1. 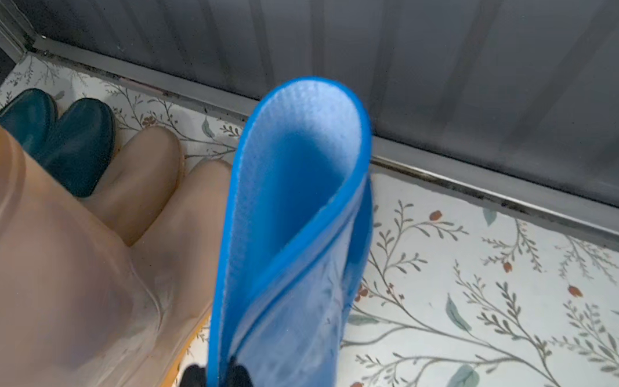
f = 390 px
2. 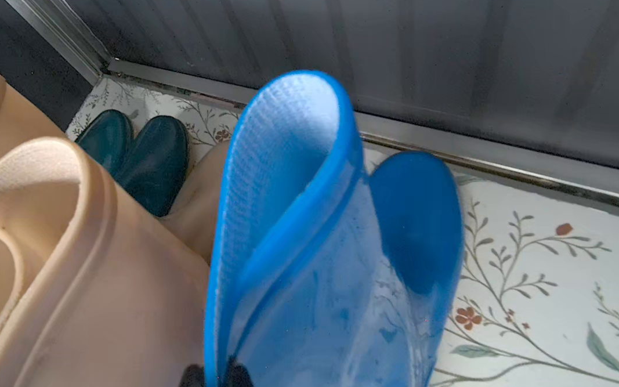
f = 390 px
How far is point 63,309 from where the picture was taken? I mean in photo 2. ~4.4 inches
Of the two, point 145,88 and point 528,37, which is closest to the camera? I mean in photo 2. point 528,37
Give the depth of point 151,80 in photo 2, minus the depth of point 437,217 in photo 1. 5.7 inches
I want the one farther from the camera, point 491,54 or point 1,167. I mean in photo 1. point 491,54
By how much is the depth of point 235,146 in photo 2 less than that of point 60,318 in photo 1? 2.6 inches
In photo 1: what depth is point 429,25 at ~11.5 inches
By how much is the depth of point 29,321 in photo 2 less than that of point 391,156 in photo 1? 11.8 inches
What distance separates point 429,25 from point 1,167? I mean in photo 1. ~10.9 inches
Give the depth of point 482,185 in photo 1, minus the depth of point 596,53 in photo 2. 4.3 inches
